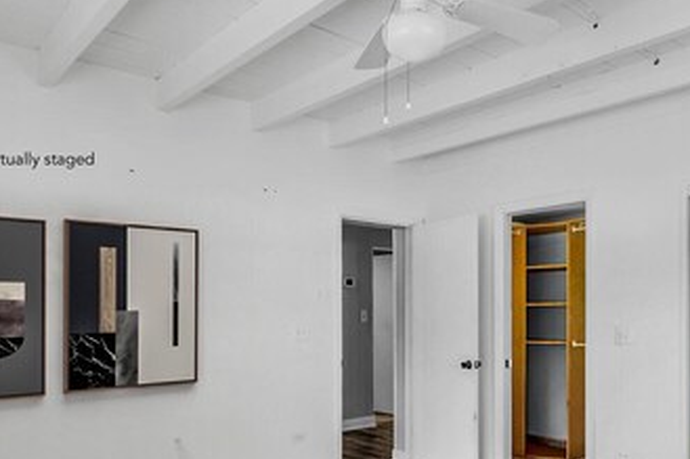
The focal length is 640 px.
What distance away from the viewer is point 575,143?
4445 mm

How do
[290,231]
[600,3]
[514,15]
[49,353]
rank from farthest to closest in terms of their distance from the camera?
[290,231]
[49,353]
[600,3]
[514,15]

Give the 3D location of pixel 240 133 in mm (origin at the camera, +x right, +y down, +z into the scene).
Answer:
(-696, -636, 4657)

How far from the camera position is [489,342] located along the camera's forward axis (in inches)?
196

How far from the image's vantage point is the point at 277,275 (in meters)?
4.70

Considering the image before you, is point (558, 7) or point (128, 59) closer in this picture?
point (558, 7)

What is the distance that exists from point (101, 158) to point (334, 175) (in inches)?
67.5

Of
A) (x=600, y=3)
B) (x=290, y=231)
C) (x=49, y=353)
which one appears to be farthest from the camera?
(x=290, y=231)

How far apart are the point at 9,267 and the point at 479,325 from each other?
3.17 metres

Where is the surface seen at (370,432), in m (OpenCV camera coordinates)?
(0.29, 2.27, 6.96)

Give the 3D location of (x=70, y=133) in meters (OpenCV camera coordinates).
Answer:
(-1.55, -0.52, 3.99)

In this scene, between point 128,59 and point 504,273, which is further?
point 504,273

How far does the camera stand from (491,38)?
11.4ft

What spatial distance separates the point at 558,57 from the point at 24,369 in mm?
3302

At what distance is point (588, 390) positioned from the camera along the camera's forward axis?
13.7ft

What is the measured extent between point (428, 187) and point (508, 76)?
200cm

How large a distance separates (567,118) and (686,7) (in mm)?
1404

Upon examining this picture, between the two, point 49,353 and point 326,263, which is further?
point 326,263

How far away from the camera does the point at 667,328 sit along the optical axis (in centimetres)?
376

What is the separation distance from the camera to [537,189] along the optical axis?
468 cm

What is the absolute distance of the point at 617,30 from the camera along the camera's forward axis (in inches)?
123

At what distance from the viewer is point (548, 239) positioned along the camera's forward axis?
609 cm

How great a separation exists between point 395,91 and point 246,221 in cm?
134
